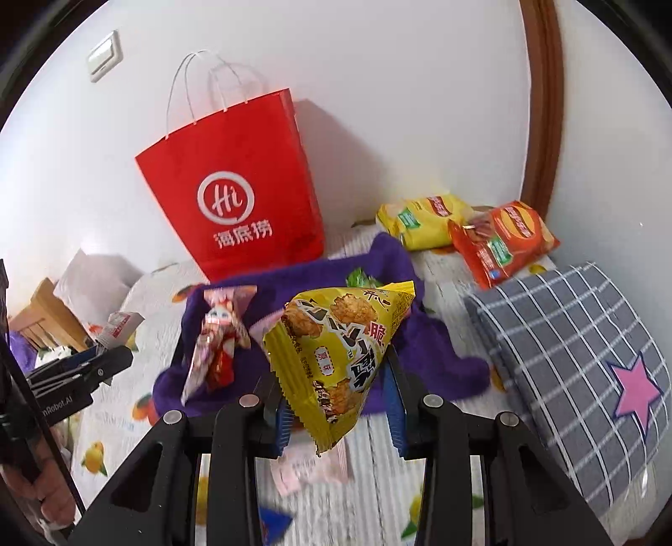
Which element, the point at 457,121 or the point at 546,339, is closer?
the point at 546,339

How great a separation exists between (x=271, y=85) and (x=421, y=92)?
0.810ft

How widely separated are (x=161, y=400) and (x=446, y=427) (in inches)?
12.64

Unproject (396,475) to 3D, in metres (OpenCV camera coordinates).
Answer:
(0.050, 0.176, 0.189)

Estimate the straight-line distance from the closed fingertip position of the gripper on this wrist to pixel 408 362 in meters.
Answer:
0.16

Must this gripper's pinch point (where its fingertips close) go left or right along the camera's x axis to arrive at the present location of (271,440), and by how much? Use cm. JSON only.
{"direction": "left", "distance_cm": 2.2}

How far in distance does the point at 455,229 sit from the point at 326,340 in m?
0.34

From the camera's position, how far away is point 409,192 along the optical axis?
0.47 m

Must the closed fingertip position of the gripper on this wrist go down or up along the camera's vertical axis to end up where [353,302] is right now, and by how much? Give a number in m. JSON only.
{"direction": "up", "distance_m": 0.030}

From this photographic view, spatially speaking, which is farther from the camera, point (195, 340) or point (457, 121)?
point (457, 121)

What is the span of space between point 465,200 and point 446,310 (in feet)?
1.00

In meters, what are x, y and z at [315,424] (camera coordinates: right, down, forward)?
(-0.009, 0.050, 0.082)

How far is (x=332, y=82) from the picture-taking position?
0.32 metres

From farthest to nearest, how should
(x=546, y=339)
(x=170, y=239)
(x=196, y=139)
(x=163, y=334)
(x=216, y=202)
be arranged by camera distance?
(x=170, y=239)
(x=163, y=334)
(x=216, y=202)
(x=196, y=139)
(x=546, y=339)

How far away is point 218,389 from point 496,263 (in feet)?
1.30

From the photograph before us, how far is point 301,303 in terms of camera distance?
93mm

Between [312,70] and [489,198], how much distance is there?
44.3cm

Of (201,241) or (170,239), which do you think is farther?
(170,239)

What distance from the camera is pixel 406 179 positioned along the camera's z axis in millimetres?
453

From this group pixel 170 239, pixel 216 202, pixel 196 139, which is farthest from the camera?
pixel 170 239

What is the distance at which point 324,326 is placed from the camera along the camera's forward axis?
0.292 feet

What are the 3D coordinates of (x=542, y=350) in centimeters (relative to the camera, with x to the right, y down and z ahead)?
(21.9, 7.1, 21.3)

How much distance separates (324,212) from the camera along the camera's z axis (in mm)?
488

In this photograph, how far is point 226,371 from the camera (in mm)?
270

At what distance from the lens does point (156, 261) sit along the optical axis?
51.7 cm

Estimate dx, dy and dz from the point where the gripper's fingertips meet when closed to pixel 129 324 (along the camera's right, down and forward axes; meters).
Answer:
(-0.173, -0.005, 0.026)

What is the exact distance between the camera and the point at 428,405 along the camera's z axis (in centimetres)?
7.2
